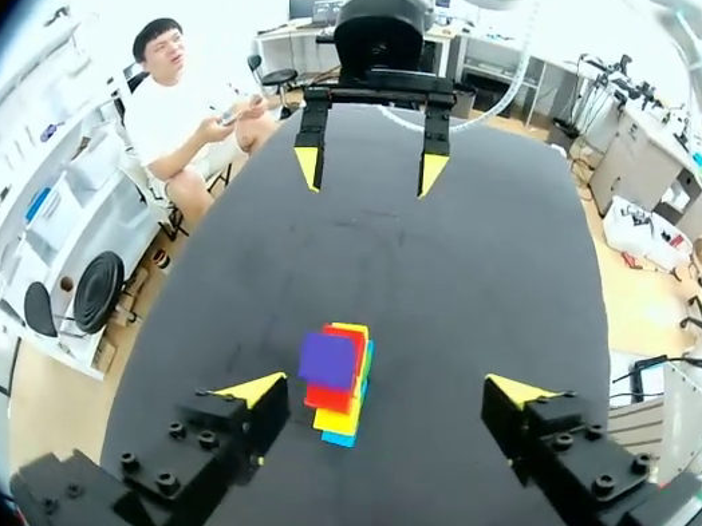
Of the purple cube located at (328, 362) and the spot at pixel (264, 48), which has the smaller depth? Format: JSON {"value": "purple cube located at (328, 362)"}
Of the spot at pixel (444, 337) and the spot at pixel (362, 240), which sits deeper in the scene? Format: JSON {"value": "spot at pixel (362, 240)"}
Given 2cm, is the spot at pixel (552, 465) nearer the camera than that? Format: JSON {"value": false}
Checking: how far is the spot at pixel (287, 165) from my camera right now in cm? Format: JSON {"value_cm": 51.2}
